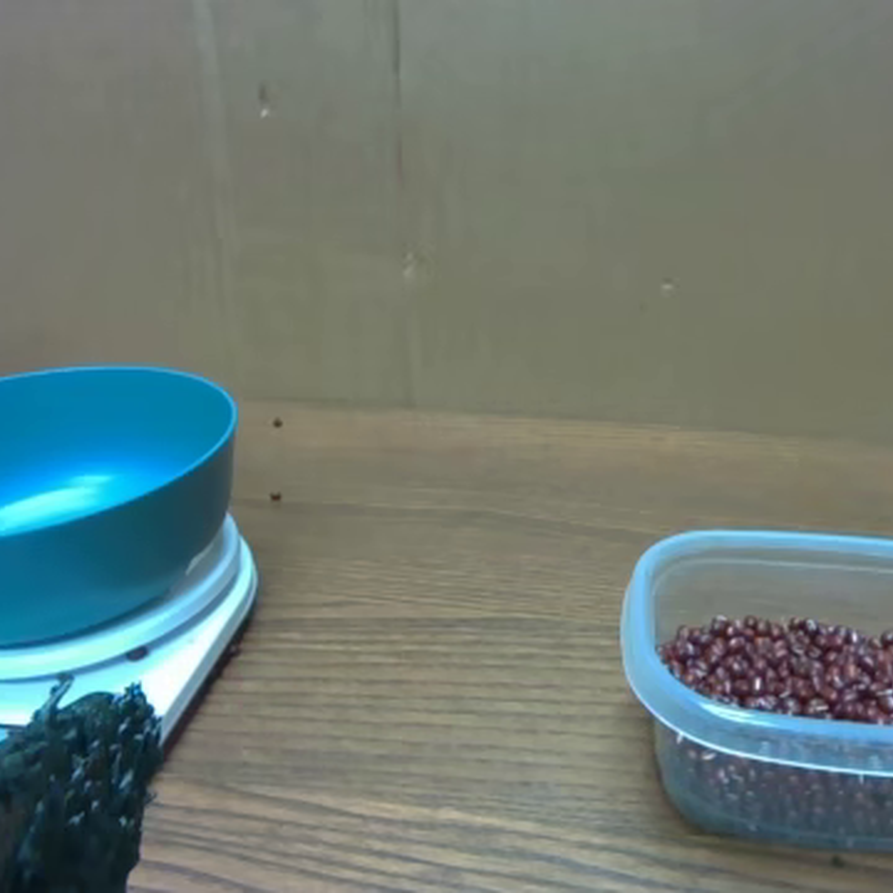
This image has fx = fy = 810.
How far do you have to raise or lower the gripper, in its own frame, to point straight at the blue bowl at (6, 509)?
down by 12.3 centimetres
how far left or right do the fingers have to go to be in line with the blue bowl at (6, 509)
left by 27.3 centimetres
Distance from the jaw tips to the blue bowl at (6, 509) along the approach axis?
27.2 centimetres
